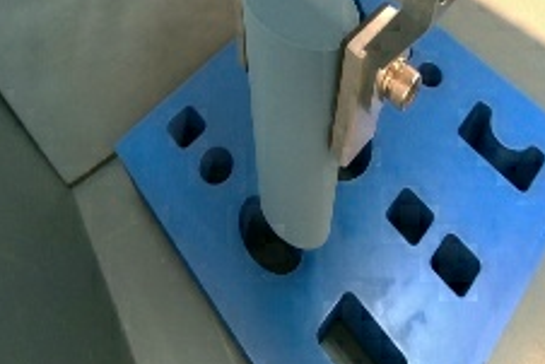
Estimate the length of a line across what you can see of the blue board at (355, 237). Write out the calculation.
Real size ≈ 23.7 cm
Edges: (226, 324), (543, 113)
Size in pixels = sqrt((543 - 226)^2 + (324 - 113)^2) = 381 px
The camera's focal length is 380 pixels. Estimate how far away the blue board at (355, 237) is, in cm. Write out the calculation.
Distance = focal length * real size / size in pixels = 380 * 23.7 / 381 = 23.6 cm
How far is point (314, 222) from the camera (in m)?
0.170
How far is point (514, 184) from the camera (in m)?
0.264
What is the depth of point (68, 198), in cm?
28.9
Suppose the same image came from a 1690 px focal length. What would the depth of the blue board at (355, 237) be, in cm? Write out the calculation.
Distance = focal length * real size / size in pixels = 1690 * 23.7 / 381 = 105.1 cm
